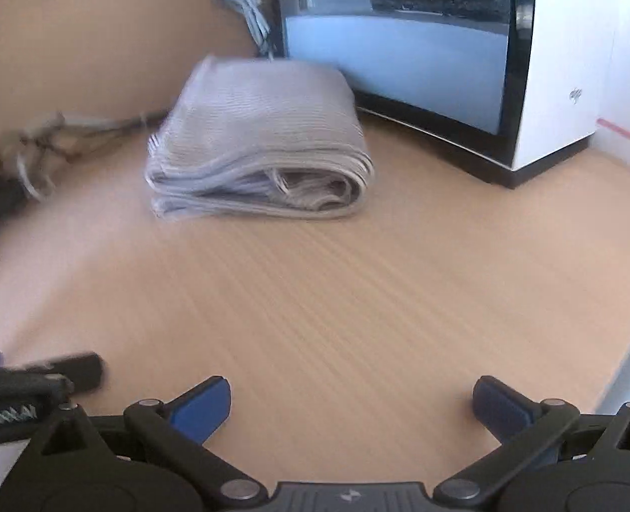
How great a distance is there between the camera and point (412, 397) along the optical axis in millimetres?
134

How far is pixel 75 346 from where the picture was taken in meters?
0.170

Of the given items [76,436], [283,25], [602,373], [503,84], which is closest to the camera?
[76,436]

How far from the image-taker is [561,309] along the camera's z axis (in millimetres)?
158

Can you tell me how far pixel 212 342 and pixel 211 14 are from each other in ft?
1.534

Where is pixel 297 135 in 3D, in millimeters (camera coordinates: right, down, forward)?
(-12, -75, 226)

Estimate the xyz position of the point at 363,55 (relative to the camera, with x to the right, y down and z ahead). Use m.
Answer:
(0.042, -0.199, 0.329)

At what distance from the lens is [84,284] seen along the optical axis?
210mm

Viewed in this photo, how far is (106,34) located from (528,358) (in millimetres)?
537

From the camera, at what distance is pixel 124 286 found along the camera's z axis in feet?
0.669

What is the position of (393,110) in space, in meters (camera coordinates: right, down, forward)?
(0.070, -0.137, 0.327)

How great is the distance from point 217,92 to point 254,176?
9.6cm

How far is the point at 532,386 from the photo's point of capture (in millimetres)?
129

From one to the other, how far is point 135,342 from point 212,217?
0.351 ft

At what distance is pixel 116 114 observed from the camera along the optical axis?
426mm

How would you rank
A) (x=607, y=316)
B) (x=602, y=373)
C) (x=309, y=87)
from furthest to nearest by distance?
1. (x=309, y=87)
2. (x=607, y=316)
3. (x=602, y=373)

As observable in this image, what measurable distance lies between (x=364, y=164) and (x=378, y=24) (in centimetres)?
17.3

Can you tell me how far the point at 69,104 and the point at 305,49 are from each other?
0.307 m

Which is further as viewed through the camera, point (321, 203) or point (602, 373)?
point (321, 203)

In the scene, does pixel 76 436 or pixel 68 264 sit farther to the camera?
pixel 68 264

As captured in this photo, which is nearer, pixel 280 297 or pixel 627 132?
pixel 280 297

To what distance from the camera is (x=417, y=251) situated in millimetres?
201

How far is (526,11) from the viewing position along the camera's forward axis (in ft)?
0.561
